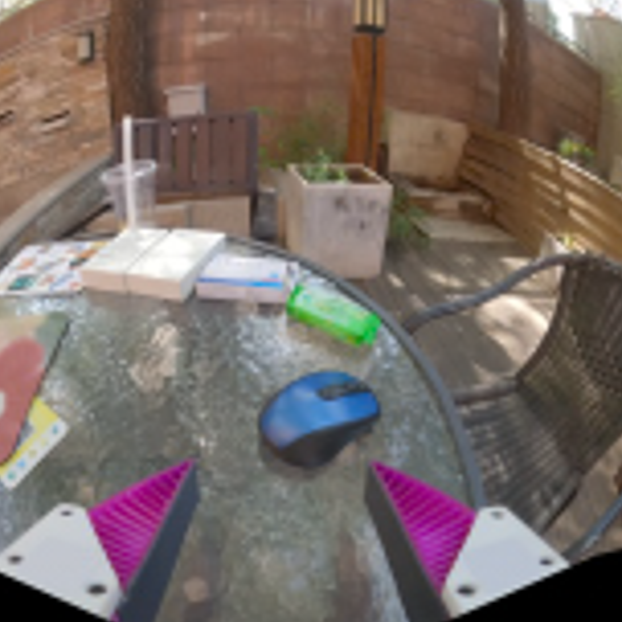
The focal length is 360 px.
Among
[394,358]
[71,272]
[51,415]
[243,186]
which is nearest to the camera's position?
[51,415]

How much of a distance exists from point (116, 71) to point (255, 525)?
3.154m

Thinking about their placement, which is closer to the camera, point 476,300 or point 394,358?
point 394,358

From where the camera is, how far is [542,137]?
123.45 inches

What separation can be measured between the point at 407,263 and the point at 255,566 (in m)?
2.035

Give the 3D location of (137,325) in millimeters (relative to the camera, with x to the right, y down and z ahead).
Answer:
(-177, 13, 335)

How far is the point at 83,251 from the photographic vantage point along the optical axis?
45.9 cm

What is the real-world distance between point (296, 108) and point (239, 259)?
3.010 metres

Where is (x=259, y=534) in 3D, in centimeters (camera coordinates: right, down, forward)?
(-2.9, 13.7, 18.9)

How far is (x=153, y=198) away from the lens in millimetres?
480

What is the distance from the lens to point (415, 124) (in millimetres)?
2888

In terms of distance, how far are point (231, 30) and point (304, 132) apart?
121.0 cm

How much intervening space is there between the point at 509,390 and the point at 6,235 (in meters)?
2.073

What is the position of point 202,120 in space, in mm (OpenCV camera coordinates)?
(-318, -595, 957)

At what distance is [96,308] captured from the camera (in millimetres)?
352

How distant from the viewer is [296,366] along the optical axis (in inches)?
12.21

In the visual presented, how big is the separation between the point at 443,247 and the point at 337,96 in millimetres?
1734

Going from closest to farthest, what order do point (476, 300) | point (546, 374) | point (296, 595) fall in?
point (296, 595), point (476, 300), point (546, 374)

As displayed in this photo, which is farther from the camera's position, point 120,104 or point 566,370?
point 120,104

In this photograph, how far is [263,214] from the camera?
31.41 inches

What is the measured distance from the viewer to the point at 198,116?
0.950 meters

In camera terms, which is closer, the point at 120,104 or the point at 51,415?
the point at 51,415

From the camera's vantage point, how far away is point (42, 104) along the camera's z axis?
2036 mm
